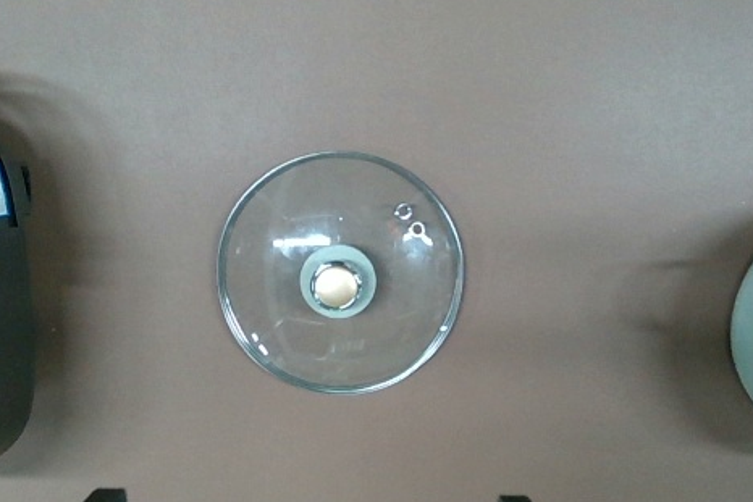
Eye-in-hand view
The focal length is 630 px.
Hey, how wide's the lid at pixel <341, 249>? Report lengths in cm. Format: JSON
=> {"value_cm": 23.9}
